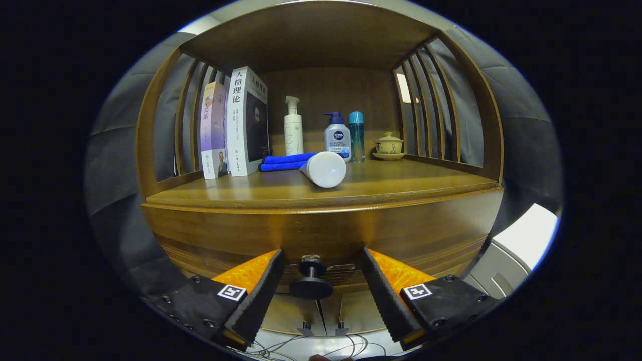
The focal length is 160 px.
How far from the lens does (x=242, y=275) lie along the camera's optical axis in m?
0.087

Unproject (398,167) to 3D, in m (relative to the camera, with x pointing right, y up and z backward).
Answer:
(0.136, 0.042, -0.280)

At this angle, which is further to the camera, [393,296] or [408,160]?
[408,160]

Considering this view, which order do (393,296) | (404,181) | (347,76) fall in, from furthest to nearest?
1. (347,76)
2. (404,181)
3. (393,296)

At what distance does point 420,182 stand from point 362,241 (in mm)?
99

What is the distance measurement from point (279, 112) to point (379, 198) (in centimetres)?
42.9

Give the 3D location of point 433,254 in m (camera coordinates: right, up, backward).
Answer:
(0.129, -0.093, -0.149)

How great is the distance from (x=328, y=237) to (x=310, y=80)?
50.4 cm

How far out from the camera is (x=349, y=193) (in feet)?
0.466

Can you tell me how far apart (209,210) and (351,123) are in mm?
340

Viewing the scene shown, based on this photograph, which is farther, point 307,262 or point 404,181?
point 404,181

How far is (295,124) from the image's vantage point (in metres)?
0.342

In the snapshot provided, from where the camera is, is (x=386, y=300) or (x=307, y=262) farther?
(x=307, y=262)

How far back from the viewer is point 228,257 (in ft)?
0.473

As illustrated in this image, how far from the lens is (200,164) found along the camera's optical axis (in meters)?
0.283

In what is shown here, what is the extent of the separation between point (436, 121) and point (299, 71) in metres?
0.430

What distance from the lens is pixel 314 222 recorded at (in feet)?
0.428

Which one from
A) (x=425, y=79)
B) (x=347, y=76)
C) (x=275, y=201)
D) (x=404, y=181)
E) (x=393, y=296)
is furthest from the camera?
(x=347, y=76)

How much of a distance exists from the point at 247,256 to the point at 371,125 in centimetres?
46.5

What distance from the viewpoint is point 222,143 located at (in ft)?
0.920

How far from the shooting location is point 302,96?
41.4 centimetres

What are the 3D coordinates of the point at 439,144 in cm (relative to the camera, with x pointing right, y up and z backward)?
(24.1, 10.4, -27.4)

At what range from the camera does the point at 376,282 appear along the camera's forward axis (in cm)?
9.2
